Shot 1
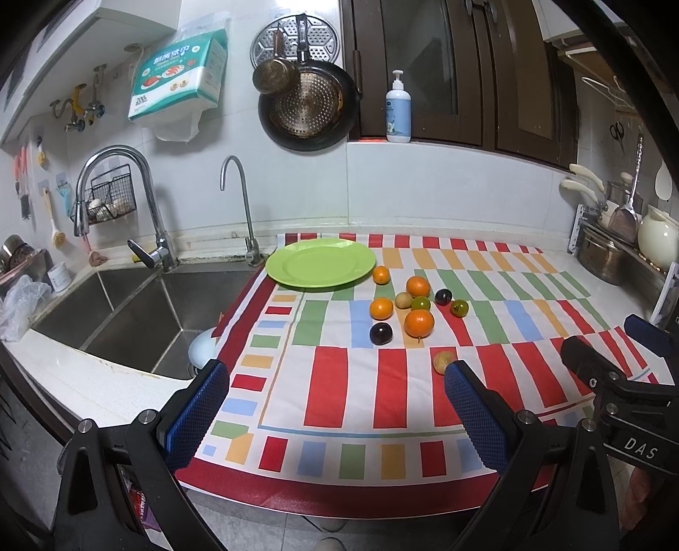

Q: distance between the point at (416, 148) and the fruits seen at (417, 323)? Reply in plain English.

The Euclidean distance from the point at (416, 148) to the fruits seen at (417, 323) measures 427 mm.

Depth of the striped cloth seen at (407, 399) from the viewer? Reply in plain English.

Measured from the camera, the striped cloth seen at (407, 399) is 254 mm away.

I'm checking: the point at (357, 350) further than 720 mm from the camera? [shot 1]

No.

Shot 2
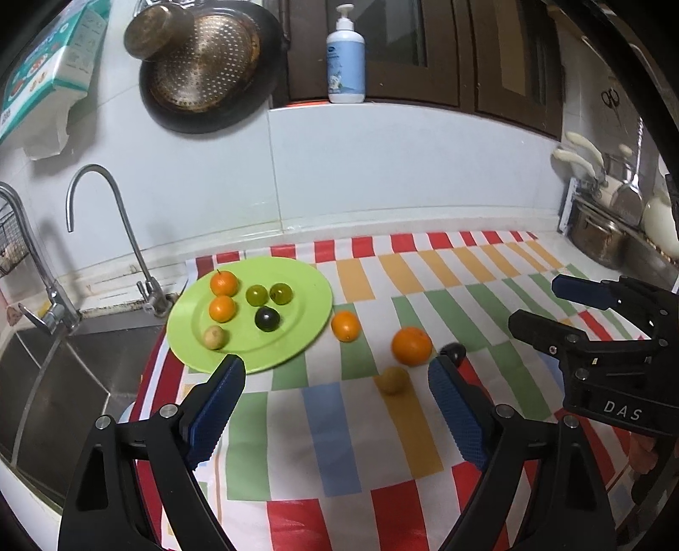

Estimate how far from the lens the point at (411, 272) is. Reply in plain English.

Measured from the camera, the point at (411, 272) is 383 mm away.

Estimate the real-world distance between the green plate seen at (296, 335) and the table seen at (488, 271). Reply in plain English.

Straight-line distance, the green plate seen at (296, 335) to the table seen at (488, 271): 318 mm.

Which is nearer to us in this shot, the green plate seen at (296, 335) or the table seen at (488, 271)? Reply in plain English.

In the comparison between the green plate seen at (296, 335) and the table seen at (488, 271), the closer to the camera is the green plate.

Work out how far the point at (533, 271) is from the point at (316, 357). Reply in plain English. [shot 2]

From the point at (533, 271) to the point at (316, 357) it is 405 mm.

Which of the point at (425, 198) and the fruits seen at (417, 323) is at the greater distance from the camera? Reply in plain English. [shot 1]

Of the point at (425, 198) and the fruits seen at (417, 323), the one sitting further away is the point at (425, 198).

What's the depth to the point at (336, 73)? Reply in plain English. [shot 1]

From where the picture was taken, the point at (336, 73) is about 414 mm away.

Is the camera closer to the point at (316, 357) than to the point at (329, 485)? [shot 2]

No.

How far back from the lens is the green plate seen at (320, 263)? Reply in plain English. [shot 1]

The scene depth at the green plate seen at (320, 263) is 536 mm.

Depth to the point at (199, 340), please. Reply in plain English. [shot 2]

The range from the camera to the point at (199, 340) is 275 mm.

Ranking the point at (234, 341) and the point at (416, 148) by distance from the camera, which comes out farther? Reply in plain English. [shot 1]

Of the point at (234, 341) and the point at (416, 148), the camera is farther from the point at (416, 148).

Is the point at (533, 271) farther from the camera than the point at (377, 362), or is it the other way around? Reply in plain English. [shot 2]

Of the point at (533, 271) and the point at (377, 362), the more distant from the viewpoint is the point at (533, 271).

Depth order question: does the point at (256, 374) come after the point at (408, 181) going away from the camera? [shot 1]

No.

